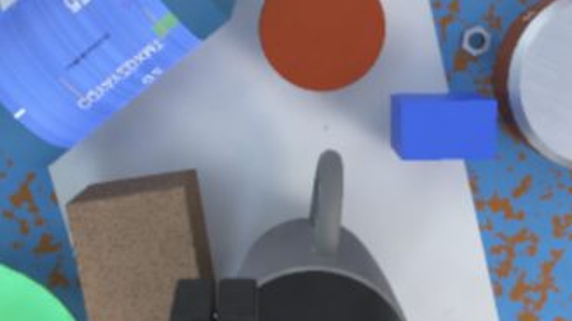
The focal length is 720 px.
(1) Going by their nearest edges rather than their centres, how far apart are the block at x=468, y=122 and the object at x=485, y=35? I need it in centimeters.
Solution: 1.8 centimetres
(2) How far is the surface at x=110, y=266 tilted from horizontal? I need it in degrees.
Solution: 0 deg
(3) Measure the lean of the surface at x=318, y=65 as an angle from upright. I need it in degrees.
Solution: 90 deg
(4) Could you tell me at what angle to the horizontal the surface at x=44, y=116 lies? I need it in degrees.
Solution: 31 deg
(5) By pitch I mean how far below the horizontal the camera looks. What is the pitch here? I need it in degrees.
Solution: 79 deg
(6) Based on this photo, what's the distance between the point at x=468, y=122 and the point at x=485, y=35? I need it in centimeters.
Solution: 5.1 centimetres
